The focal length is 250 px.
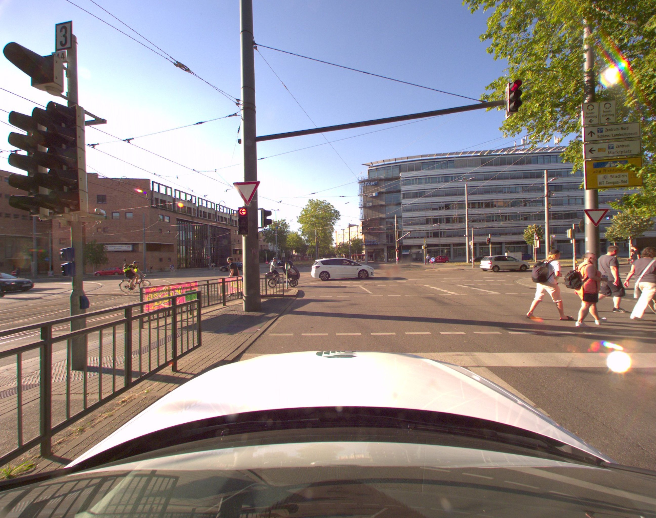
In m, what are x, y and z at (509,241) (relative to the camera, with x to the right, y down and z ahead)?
(42.00, -3.80, 58.45)

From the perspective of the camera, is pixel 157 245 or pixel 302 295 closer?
pixel 302 295

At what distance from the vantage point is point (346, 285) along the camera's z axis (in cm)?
1403

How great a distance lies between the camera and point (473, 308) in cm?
737

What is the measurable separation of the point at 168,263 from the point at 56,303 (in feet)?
178

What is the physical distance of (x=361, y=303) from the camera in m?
8.45

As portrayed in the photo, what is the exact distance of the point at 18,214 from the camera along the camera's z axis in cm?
5121

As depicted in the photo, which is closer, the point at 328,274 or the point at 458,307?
the point at 458,307

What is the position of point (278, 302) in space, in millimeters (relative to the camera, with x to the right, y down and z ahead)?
(-1945, 1598, 8770)

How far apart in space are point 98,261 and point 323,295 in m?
57.2

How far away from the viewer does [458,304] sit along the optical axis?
805 cm

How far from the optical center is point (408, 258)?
204 ft

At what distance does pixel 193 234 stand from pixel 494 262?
66910 mm

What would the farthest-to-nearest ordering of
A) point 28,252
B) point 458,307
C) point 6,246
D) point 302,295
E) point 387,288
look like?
point 6,246
point 28,252
point 387,288
point 302,295
point 458,307

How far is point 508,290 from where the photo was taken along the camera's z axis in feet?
35.9

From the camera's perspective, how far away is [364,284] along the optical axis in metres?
14.3

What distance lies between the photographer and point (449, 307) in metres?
7.43

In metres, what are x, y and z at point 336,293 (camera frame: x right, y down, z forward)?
(0.19, 1.60, 11.16)

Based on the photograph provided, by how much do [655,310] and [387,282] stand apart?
1038cm

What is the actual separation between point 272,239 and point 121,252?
36.6 meters

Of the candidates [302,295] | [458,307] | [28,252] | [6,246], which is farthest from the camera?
[6,246]

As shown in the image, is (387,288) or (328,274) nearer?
(387,288)

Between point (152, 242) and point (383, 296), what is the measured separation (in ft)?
200
